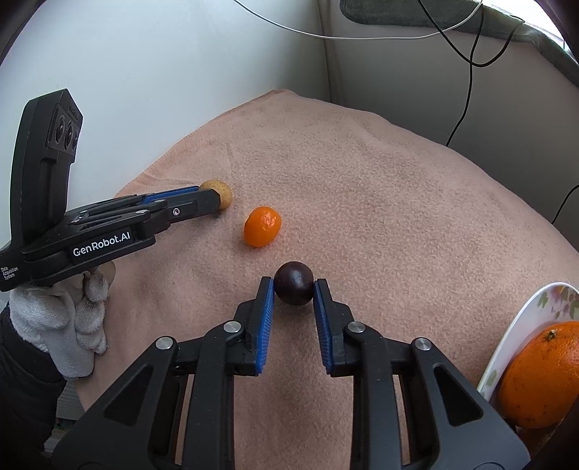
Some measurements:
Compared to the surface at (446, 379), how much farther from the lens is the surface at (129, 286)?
0.108 metres
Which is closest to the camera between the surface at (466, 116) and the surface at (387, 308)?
The surface at (387, 308)
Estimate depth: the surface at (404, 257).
0.133 metres
